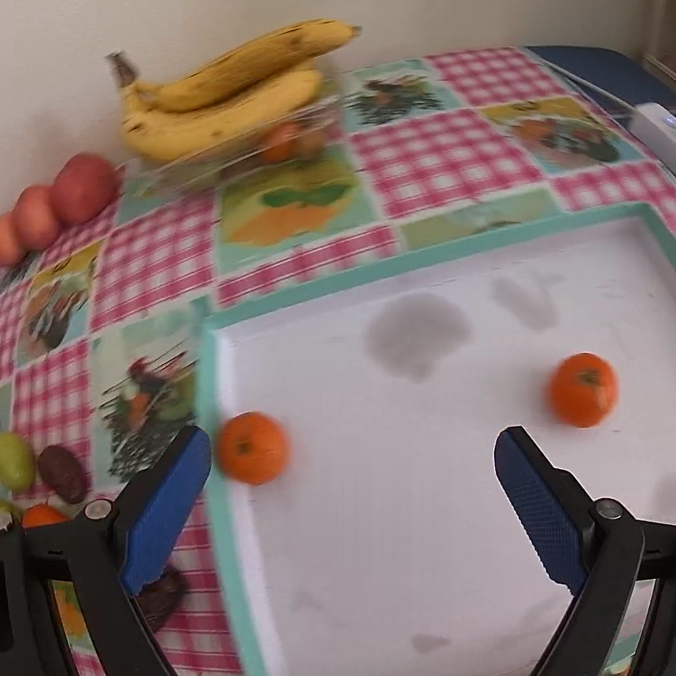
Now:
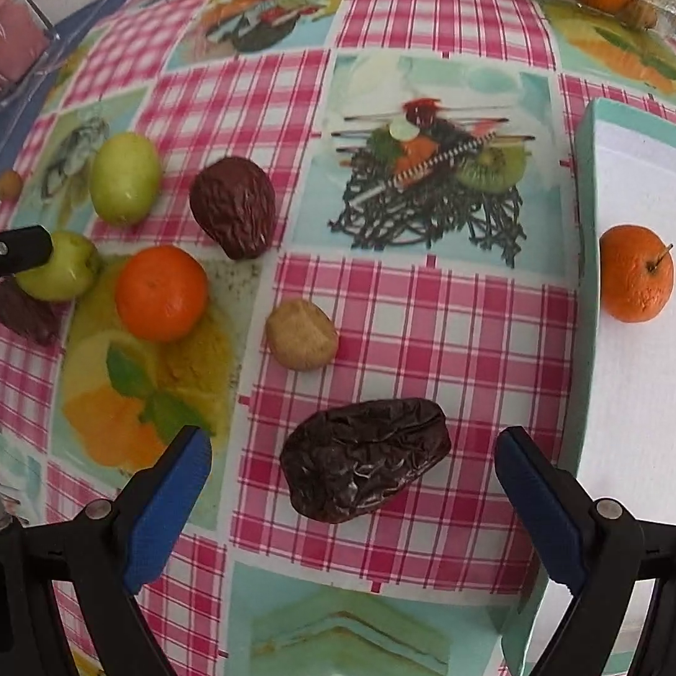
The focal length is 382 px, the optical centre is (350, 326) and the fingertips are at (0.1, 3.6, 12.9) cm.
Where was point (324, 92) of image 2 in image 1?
[90, 375]
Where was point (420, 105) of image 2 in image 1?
[137, 366]
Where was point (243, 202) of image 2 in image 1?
[58, 475]
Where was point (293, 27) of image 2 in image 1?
[70, 318]
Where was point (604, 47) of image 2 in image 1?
[262, 220]
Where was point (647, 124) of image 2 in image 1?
[262, 303]
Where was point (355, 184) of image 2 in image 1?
[115, 440]
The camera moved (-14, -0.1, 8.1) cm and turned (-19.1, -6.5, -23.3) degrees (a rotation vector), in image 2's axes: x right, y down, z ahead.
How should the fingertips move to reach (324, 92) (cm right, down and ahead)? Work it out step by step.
Same point in image 1: (90, 375)
Lens distortion: too large to triangulate
Depth by eye ≈ 16.6 cm
Right of the camera ≈ -1.3 cm
Down from the camera ≈ -11.8 cm
Offset = (right, down, depth) − fingertips = (-1.3, -11.8, 16.6) − (0.1, 3.6, 12.9) = (-1.4, -15.4, 3.7) cm
Between the fingers? no
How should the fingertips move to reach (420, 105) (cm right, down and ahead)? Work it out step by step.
Same point in image 1: (137, 366)
Lens distortion: too large to triangulate
Depth by eye ≈ 15.7 cm
Right of the camera ≈ 3.3 cm
Down from the camera ≈ -10.5 cm
Offset = (right, down, depth) − fingertips = (3.3, -10.5, 15.7) − (0.1, 3.6, 12.9) = (3.2, -14.1, 2.8) cm
Between the fingers? no
